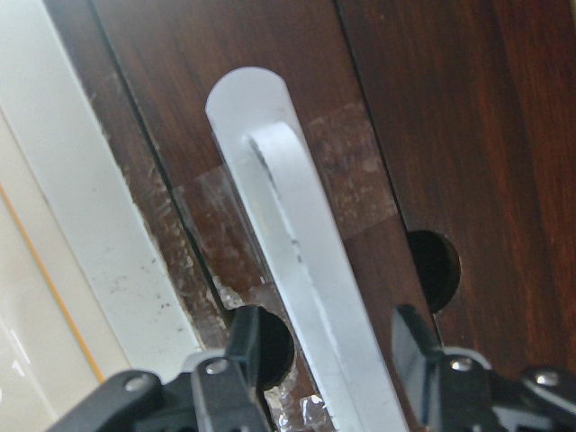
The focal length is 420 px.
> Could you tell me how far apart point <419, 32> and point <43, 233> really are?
15.6cm
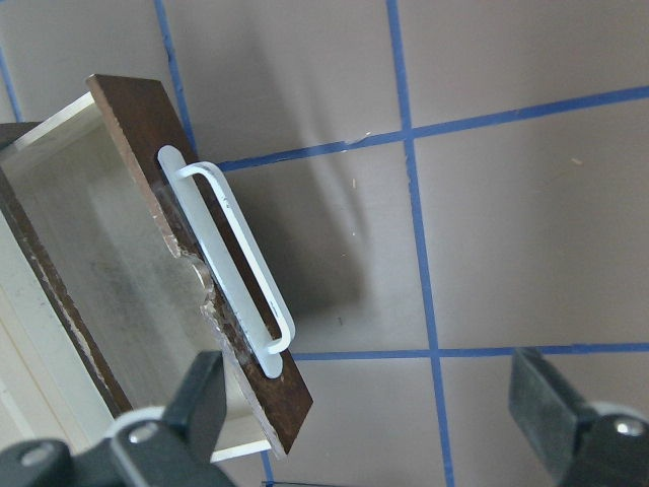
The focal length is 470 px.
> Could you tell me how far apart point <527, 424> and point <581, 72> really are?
36.3cm
